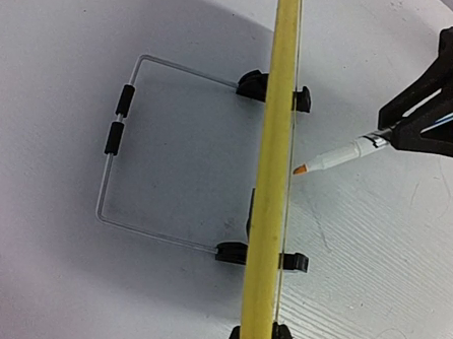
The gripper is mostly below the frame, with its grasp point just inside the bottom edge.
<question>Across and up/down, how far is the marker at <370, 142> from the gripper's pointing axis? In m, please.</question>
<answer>Right 0.055 metres; up 0.021 metres.</answer>
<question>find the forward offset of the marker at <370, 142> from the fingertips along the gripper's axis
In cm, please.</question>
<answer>9.9 centimetres.</answer>
